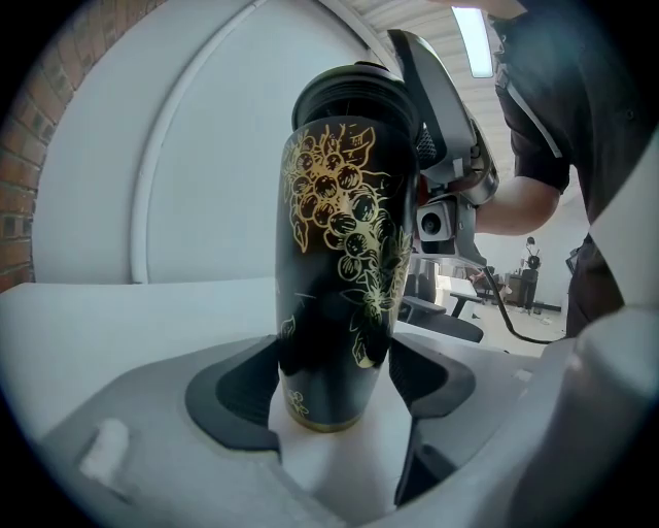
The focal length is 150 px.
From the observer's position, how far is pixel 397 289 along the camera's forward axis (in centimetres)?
8.3

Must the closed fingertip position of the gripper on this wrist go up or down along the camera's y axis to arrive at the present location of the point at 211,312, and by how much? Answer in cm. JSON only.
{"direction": "down", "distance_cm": 3.4}

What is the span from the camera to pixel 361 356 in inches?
3.26

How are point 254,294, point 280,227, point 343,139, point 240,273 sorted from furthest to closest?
point 240,273 > point 254,294 > point 280,227 > point 343,139

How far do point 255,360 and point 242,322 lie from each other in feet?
0.57

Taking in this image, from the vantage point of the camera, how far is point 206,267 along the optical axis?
0.38 metres

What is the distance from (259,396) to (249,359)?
3.1cm

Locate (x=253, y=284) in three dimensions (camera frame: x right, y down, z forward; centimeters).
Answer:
(-22.4, 6.6, 41.6)

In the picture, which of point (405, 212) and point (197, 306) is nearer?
point (405, 212)

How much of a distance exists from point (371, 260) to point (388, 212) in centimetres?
2.5

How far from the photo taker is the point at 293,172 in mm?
75

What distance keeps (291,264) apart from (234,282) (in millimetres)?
419

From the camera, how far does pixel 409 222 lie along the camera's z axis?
78 millimetres

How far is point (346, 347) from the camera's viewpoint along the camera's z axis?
79mm

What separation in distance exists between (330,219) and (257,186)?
0.50 m

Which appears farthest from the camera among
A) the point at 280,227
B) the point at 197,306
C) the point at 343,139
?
the point at 197,306

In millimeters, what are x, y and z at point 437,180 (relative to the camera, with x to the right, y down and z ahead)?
(95, -73, 116)

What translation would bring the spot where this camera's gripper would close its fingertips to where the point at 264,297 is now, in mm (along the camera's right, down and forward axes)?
(-164, 30, 225)

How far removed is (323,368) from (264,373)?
4.0 cm

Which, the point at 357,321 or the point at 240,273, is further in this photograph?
the point at 240,273

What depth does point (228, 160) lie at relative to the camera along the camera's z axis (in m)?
0.37

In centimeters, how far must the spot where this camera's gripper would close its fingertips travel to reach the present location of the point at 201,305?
27.5

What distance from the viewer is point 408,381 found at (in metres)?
0.08

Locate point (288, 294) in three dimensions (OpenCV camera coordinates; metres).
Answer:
(-0.024, 0.019, 0.084)

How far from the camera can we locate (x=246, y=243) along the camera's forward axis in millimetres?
458

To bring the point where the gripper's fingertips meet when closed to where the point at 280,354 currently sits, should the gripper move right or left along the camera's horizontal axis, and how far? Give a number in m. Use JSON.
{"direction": "left", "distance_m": 0.044}
